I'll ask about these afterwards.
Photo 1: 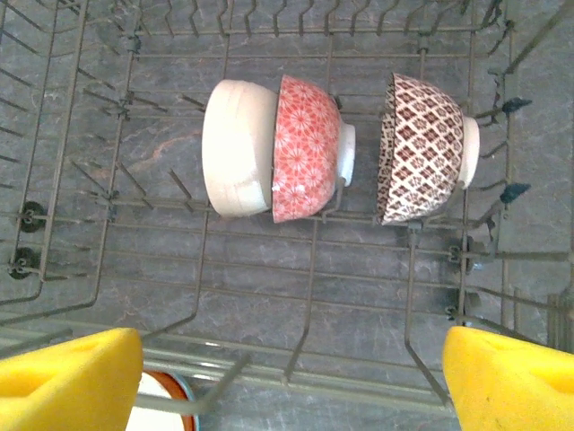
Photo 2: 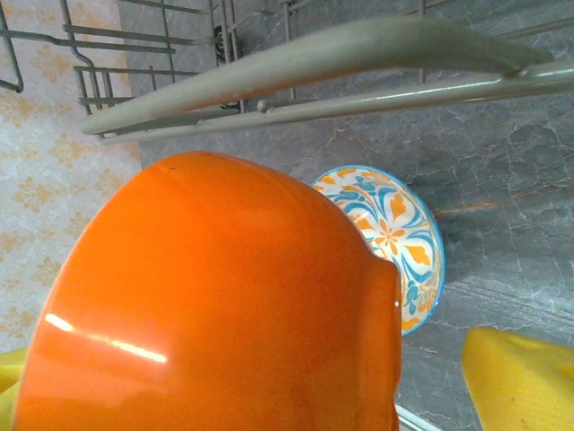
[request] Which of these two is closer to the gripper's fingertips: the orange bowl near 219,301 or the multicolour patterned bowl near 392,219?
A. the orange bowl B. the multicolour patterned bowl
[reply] A
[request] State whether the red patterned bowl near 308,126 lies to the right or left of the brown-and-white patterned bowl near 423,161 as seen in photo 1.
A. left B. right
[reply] A
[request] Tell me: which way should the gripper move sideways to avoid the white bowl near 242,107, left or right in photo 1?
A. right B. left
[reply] A
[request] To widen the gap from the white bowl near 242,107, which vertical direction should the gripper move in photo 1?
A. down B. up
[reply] A
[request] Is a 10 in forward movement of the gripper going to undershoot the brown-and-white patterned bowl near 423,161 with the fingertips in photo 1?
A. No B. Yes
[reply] A
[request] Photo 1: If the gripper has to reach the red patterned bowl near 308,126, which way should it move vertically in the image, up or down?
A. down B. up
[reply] B
